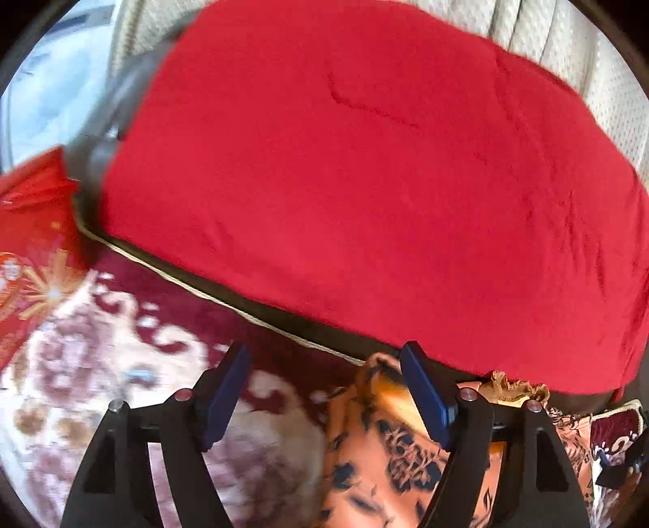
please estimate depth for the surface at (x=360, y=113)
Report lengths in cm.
Around 23.1 centimeters

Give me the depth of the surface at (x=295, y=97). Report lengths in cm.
Around 23.5 centimeters

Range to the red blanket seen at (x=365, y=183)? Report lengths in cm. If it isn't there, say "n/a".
Around 23.9 centimeters

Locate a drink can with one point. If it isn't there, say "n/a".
n/a

